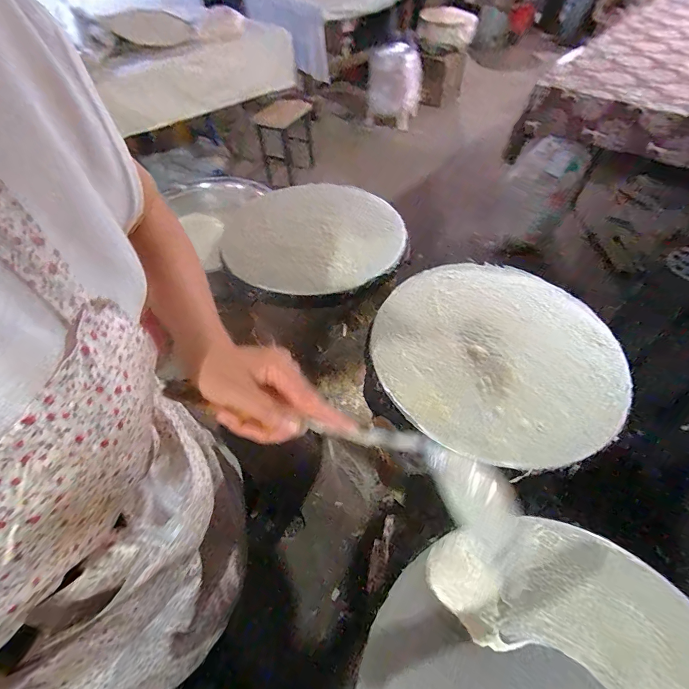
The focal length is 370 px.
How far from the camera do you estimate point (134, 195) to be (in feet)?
0.98

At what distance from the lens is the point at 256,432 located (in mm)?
323

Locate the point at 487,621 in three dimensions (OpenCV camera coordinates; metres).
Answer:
(0.142, 0.276, 0.368)

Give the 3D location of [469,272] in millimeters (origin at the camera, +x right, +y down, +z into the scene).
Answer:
(235, -136, 693)

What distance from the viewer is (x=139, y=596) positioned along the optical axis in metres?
0.43

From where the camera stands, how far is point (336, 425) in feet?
0.95

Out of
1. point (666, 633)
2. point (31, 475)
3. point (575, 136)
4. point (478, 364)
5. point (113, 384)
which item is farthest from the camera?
point (575, 136)

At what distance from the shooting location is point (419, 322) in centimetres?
61.7

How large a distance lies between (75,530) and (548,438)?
20.06 inches

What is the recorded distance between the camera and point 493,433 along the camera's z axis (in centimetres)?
49.5

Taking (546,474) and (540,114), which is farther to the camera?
(540,114)

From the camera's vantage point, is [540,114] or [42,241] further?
[540,114]

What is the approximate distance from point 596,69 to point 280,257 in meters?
1.65

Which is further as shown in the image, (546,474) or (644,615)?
(546,474)

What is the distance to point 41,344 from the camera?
0.20 meters

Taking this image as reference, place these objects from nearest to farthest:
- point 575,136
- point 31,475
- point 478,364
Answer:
1. point 31,475
2. point 478,364
3. point 575,136

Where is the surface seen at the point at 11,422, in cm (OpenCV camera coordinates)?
(-17.0, 4.0, 18.8)

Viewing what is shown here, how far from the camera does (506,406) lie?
515 mm

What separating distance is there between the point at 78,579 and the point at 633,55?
7.370ft

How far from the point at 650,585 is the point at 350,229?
2.393 ft

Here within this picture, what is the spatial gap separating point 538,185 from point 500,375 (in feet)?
6.41

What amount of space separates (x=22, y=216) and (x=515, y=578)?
516 mm

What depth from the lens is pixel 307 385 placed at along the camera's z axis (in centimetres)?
30.8
